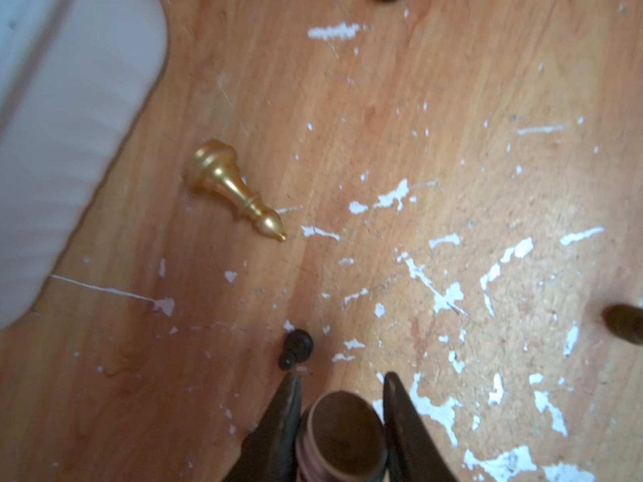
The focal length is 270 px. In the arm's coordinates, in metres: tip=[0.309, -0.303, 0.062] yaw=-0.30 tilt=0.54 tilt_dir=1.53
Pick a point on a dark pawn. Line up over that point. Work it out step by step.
Dark pawn: pixel (298, 342)
Spot straight below the gripper: (342, 385)
Error right in the picture ≈ -0.027 m
Error up in the picture ≈ 0.001 m
Picture right, in the arm's axes = (cos(yaw), sin(yaw)) = (cos(-0.30), sin(-0.30)) = (0.955, -0.296)
Picture up, in the arm's axes = (-sin(yaw), cos(yaw)) = (0.296, 0.955)
Move = error right · picture right + error up · picture up = -0.027 · (0.955, -0.296) + 0.001 · (0.296, 0.955) = (-0.025, 0.009) m
New position = tip + move = (0.309, -0.303) + (-0.025, 0.009) = (0.284, -0.294) m
Length of the move = √((-0.025)² + 0.009²) = 0.027 m
Lined up before the move (within 0.02 m)? 0.027 ≥ 0.02, so no
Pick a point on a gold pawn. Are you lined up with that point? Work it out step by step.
Gold pawn: pixel (210, 174)
Spot straight below the gripper: (342, 385)
Error right in the picture ≈ -0.066 m
Error up in the picture ≈ 0.078 m
Picture right, in the arm's axes = (cos(yaw), sin(yaw)) = (cos(-0.30), sin(-0.30)) = (0.955, -0.296)
Picture up, in the arm's axes = (-sin(yaw), cos(yaw)) = (0.296, 0.955)
Move = error right · picture right + error up · picture up = -0.066 · (0.955, -0.296) + 0.078 · (0.296, 0.955) = (-0.040, 0.094) m
New position = tip + move = (0.309, -0.303) + (-0.040, 0.094) = (0.269, -0.209) m
Length of the move = √((-0.040)² + 0.094²) = 0.102 m
Lined up (within 0.02 m)? 0.102 ≥ 0.02, so no
